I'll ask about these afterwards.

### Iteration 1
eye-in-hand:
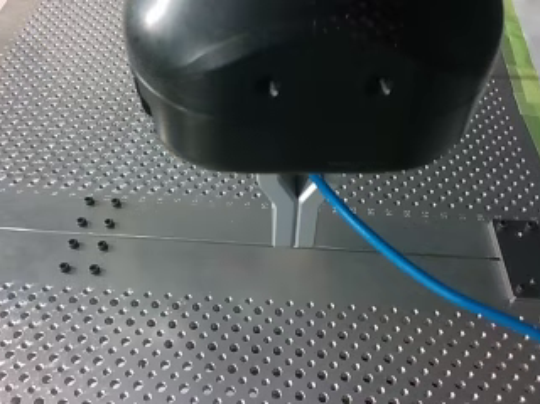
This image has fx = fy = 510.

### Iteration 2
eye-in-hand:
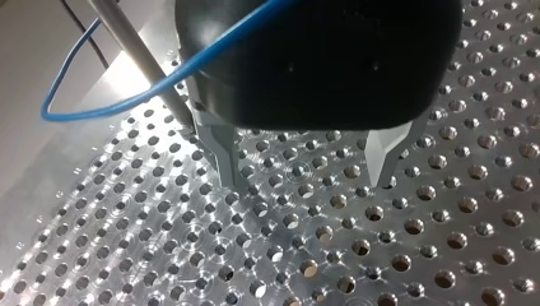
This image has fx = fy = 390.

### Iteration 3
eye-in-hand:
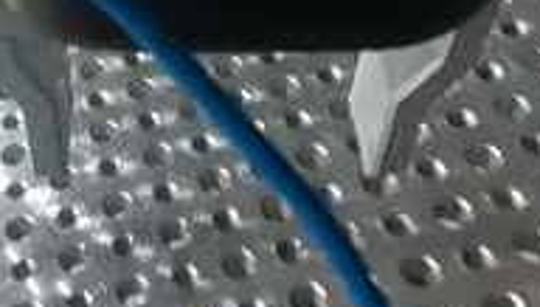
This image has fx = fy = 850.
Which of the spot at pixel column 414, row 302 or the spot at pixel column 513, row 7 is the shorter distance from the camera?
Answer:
the spot at pixel column 414, row 302
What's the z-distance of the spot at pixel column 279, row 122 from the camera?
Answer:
about 252mm
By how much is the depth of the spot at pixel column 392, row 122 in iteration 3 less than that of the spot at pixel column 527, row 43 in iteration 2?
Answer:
71mm
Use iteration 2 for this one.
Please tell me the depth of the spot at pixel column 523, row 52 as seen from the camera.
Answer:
about 230mm
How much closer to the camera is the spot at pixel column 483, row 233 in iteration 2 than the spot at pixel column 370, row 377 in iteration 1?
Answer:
269mm
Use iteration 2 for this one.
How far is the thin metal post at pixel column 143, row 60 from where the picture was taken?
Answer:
about 216mm
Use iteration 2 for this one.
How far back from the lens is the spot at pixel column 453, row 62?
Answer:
about 240mm
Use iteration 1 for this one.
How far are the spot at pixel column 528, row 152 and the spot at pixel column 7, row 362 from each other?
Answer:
about 625mm
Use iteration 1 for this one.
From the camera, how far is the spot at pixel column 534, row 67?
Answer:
about 774mm
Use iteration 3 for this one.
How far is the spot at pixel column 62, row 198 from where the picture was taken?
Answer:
about 240mm
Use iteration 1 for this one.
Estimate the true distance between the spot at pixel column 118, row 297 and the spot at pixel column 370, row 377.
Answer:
about 248mm
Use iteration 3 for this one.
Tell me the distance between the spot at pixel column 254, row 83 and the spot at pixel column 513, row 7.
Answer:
about 82mm
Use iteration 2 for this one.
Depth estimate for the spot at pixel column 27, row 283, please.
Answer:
about 238mm
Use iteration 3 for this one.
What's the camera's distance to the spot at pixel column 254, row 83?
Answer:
about 263mm
